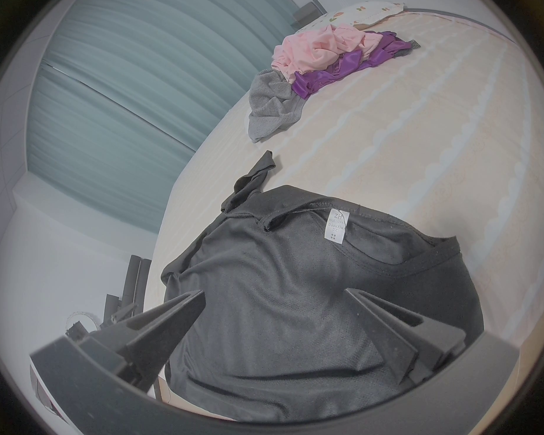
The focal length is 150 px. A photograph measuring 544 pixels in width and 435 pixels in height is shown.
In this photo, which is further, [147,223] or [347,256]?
[147,223]

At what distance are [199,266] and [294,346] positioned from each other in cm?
25.3

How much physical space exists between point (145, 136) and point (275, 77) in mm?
1594

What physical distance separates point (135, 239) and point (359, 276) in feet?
9.00

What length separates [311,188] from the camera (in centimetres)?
19.4

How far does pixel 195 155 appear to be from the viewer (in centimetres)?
104.1

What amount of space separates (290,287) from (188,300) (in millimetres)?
109

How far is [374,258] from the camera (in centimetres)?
11.4

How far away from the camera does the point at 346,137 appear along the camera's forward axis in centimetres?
18.5

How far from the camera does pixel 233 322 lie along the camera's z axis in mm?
181

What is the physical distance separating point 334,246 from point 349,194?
0.06m

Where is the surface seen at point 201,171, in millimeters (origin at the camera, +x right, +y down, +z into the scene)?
(-318, -209, 640)

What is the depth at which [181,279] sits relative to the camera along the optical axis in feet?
1.15

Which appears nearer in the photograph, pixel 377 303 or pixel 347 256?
pixel 377 303

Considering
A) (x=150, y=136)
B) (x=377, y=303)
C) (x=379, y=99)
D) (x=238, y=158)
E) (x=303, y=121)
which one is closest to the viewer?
(x=377, y=303)

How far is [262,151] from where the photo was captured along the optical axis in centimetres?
32.0

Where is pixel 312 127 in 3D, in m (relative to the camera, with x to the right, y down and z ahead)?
(0.071, -0.159, 0.242)

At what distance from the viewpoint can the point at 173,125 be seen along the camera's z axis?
1152mm

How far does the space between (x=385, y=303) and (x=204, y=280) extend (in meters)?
0.30

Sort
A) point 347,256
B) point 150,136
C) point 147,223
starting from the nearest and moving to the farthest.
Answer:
point 347,256 → point 150,136 → point 147,223

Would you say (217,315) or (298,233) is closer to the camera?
(298,233)

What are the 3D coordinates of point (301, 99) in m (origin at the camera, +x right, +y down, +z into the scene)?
(0.069, -0.273, 0.295)

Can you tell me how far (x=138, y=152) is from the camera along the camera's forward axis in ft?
3.93
